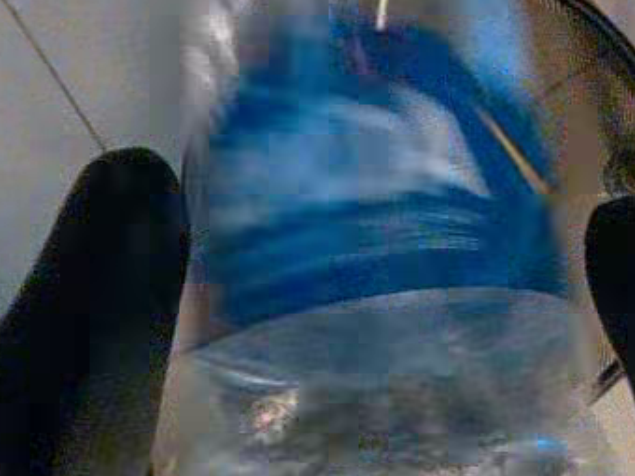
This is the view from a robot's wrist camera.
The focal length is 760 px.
Of the spot at pixel (109, 170) and the spot at pixel (118, 127), the lower depth value goes to the spot at pixel (109, 170).
Of the spot at pixel (73, 101) and the spot at pixel (182, 223), the one in front from the camera's view is the spot at pixel (182, 223).
The distance between the lens and the spot at pixel (90, 45) is 61 cm.
The spot at pixel (176, 266) appears at a camera distance of 10 cm.
Looking through the camera, the spot at pixel (152, 249) is about 9 cm away.
